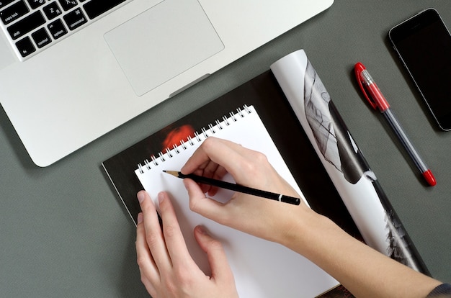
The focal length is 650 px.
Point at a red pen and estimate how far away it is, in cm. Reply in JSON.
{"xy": [390, 116], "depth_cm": 69.4}
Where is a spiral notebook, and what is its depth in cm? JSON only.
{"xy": [239, 247], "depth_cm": 67.7}
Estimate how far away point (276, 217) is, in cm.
62.9
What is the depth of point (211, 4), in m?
0.681
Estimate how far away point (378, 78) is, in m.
0.703
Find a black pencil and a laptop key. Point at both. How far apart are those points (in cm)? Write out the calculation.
Black pencil: pixel (236, 188), depth ≈ 62.8 cm
Laptop key: pixel (26, 25), depth ≈ 67.7 cm
Offset across the image ≈ 27.4 cm
Depth offset = 67.7 - 62.8 = 4.9 cm
Distance = sqrt(offset across the image^2 + depth offset^2) = sqrt(27.4^2 + 4.9^2) = 27.8 cm
